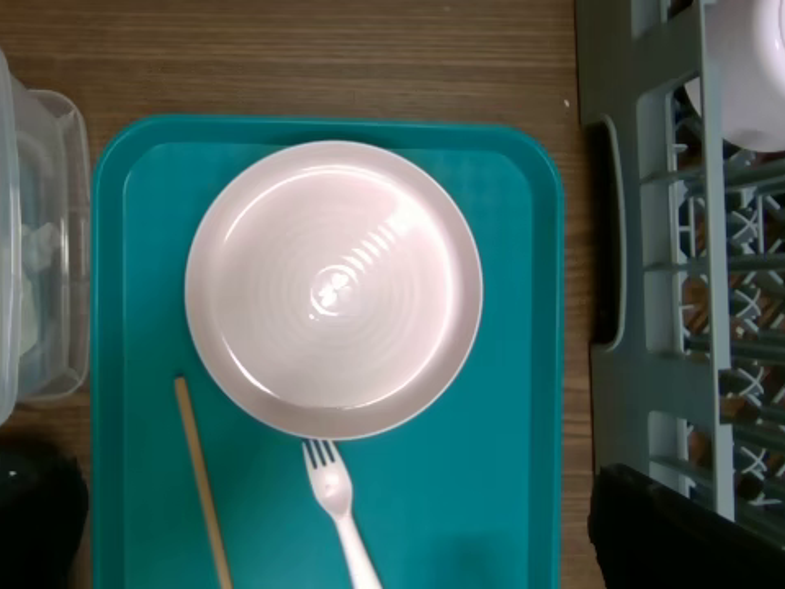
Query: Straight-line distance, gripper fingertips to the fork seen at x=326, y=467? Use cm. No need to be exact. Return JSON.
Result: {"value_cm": 26}
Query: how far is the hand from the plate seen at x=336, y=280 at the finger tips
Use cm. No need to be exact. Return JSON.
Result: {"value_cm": 26}
